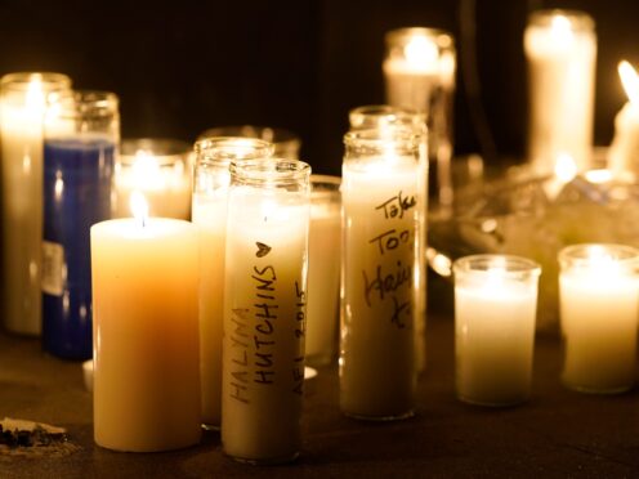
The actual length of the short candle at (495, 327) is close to 0.11 m.
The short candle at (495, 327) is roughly 0.06 m across.
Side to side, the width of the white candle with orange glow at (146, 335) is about 0.07 m.
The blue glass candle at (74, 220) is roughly 0.05 m across.
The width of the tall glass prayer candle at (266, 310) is 0.05 m.
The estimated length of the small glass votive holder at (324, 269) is 0.14 m.
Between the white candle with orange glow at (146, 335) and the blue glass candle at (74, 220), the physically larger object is the blue glass candle.
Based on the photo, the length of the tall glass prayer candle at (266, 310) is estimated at 0.20 m.
